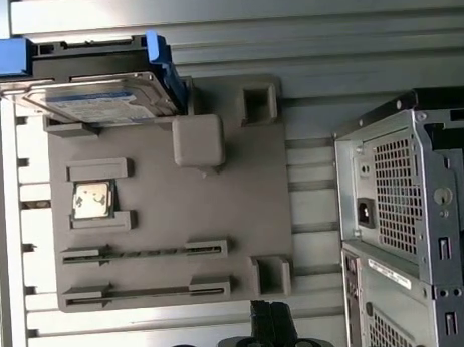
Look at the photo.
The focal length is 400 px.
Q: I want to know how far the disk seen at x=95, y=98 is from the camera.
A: approx. 26.1 cm
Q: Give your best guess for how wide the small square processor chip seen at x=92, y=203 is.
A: approx. 3.5 cm
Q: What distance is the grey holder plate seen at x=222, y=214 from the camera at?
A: approx. 36.5 cm
